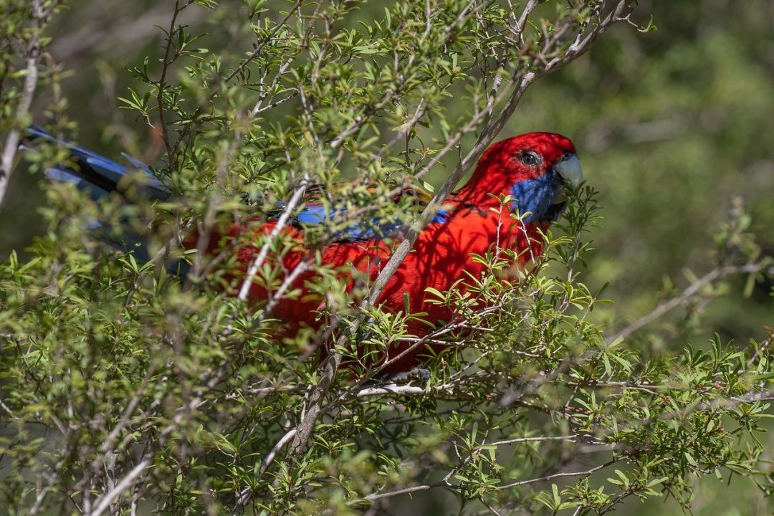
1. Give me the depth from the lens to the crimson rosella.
Roughly 63.9 cm.
